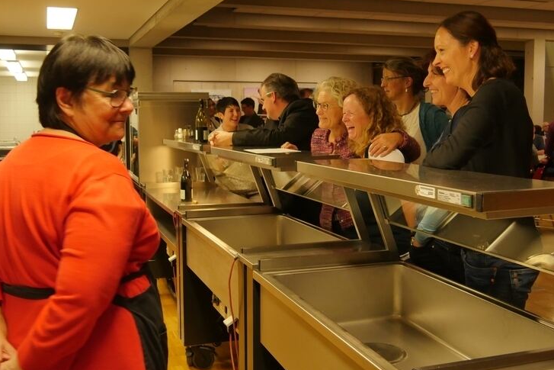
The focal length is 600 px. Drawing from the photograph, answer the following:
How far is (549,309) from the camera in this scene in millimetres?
4148

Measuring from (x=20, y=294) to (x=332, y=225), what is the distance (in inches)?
72.4

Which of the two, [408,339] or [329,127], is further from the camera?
[329,127]

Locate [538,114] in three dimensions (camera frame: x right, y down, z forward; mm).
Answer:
(4898, -1314, 11168)

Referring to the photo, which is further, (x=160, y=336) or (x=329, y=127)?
(x=329, y=127)

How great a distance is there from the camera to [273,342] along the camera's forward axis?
2068 millimetres

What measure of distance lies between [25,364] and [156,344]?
272 mm

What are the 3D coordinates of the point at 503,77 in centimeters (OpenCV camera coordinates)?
(72, -34, 188)

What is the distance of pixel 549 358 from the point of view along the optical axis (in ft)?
4.31

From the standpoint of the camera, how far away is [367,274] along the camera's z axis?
7.06 ft

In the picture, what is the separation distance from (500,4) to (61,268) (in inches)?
318

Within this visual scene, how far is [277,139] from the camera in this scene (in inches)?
132

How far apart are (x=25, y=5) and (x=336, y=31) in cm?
544

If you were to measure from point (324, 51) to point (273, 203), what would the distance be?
361 inches

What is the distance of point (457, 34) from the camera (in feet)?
6.30

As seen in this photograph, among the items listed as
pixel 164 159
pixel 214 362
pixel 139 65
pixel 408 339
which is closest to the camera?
pixel 408 339

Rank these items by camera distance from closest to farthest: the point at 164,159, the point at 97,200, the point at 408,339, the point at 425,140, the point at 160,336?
the point at 97,200
the point at 160,336
the point at 408,339
the point at 425,140
the point at 164,159

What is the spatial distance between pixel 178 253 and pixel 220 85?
36.1 feet

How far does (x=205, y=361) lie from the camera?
3.41m

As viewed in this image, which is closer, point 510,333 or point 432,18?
point 510,333

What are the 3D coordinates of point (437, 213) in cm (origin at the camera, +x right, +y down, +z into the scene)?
(49, 9, 182)

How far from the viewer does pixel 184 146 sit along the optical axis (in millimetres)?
4272

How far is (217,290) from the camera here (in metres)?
2.71
